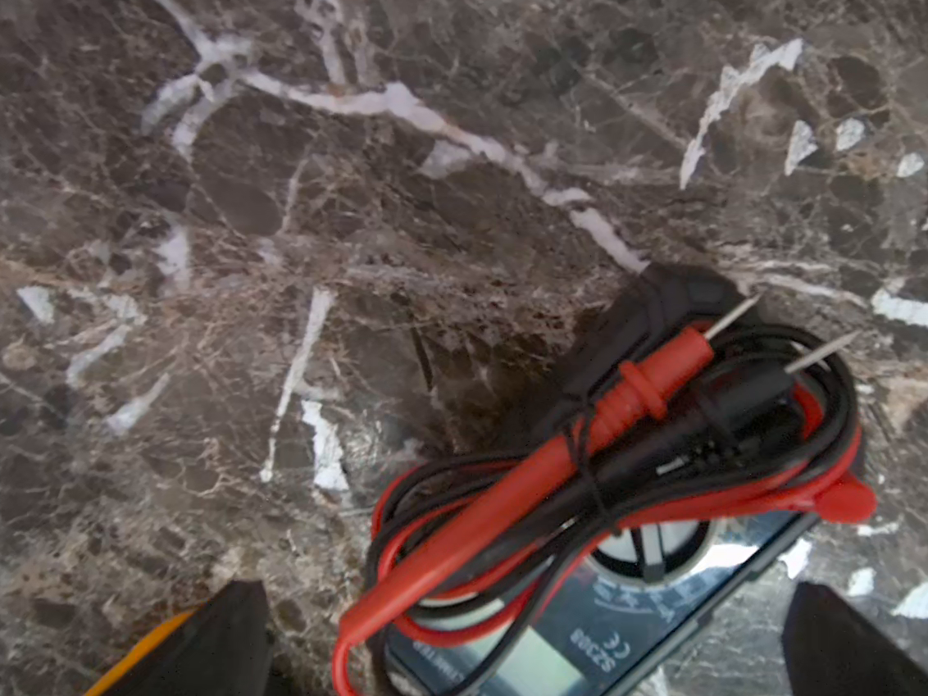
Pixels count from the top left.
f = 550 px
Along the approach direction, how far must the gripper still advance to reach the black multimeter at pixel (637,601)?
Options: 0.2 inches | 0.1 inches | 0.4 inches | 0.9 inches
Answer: 0.9 inches
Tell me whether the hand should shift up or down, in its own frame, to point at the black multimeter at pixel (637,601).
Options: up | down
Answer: down
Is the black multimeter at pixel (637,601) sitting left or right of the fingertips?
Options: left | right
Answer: right
